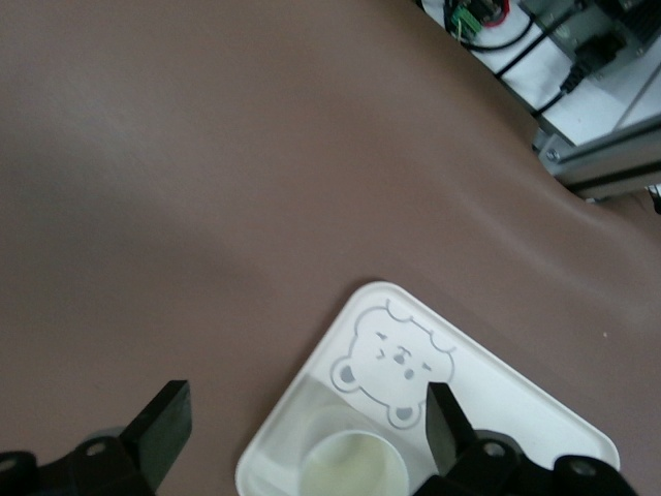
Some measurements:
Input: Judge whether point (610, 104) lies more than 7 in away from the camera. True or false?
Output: True
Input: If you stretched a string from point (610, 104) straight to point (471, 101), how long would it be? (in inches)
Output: 6.0 in
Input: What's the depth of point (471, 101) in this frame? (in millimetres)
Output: 378 mm, roughly.
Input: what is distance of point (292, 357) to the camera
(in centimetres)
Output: 34.4 cm or so.
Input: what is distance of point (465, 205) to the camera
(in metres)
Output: The camera is 0.373 m from point (465, 205).
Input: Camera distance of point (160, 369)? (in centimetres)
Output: Approximately 32.8 cm.
